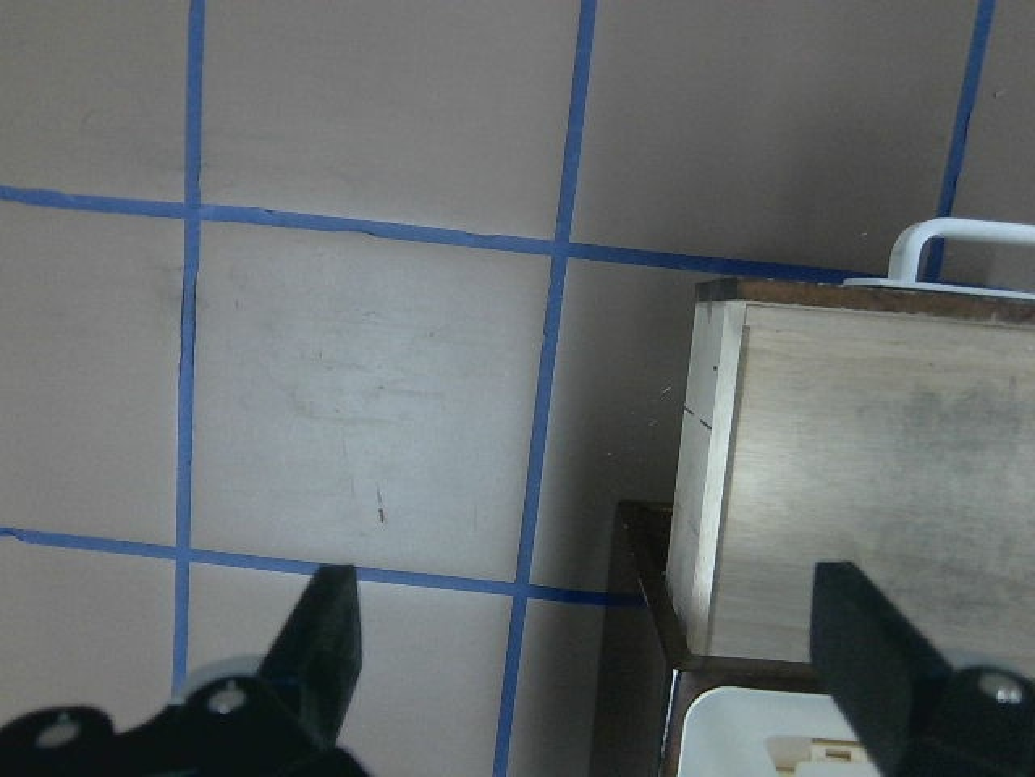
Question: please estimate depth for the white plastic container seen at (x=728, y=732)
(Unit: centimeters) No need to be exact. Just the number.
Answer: 29

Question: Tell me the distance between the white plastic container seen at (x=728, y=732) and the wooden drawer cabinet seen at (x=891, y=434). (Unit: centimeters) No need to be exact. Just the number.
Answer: 18

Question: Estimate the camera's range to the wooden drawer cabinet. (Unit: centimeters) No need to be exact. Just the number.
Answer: 38

